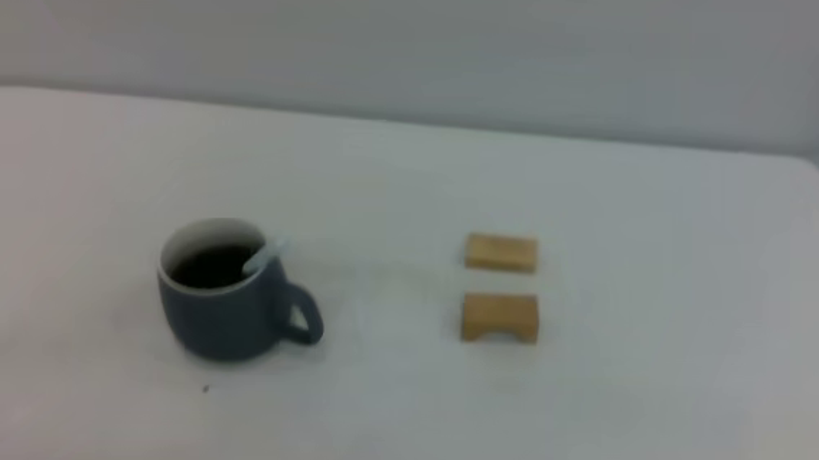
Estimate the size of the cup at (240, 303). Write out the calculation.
Actual span ≈ 10.8 cm
Edges: (222, 219), (252, 357)
Span in pixels = √((252 - 222)² + (357 - 219)²) = 141 px
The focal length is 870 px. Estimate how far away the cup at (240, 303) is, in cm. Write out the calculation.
Distance from the camera = focal length × actual span / span in pixels = 870 × 10.8 / 141 = 66.6 cm
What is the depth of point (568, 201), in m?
0.81
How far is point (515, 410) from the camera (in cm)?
66.2
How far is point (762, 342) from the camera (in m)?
0.71
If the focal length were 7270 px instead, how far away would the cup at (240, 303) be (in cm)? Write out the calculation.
Distance from the camera = focal length × actual span / span in pixels = 7270 × 10.8 / 141 = 556.9 cm
